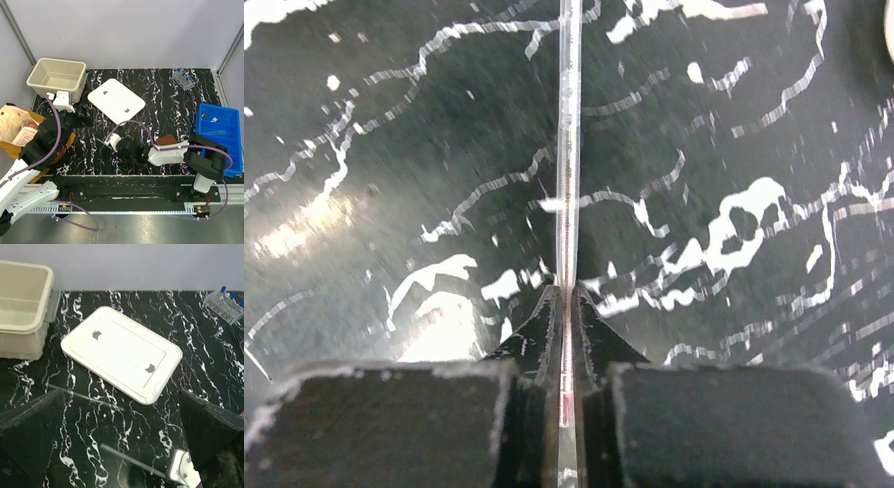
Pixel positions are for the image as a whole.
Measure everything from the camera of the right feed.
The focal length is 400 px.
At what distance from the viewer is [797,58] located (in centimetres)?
15.9

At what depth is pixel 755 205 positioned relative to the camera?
161mm

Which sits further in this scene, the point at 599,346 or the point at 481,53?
the point at 481,53

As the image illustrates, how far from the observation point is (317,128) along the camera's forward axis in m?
0.139

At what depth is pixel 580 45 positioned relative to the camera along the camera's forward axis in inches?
5.82

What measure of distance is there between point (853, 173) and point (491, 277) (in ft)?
0.510

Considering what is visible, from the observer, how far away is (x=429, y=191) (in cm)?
14.5

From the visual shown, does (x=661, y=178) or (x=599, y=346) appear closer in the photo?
(x=599, y=346)

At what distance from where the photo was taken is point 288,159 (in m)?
0.138

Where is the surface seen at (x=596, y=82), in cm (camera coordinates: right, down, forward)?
(0.9, -6.2, 14.9)

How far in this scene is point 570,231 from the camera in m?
0.152

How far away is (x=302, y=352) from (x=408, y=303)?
0.042 metres

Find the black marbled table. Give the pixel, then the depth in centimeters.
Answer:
(376, 143), 14.1 centimeters

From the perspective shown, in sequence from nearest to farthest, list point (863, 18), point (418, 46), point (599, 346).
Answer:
point (599, 346), point (418, 46), point (863, 18)

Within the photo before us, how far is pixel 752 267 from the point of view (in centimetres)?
16.3

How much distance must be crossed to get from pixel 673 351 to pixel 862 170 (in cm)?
11.1

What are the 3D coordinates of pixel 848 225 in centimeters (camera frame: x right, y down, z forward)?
(11.7, -0.9, 16.7)

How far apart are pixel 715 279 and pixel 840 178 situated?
68 millimetres
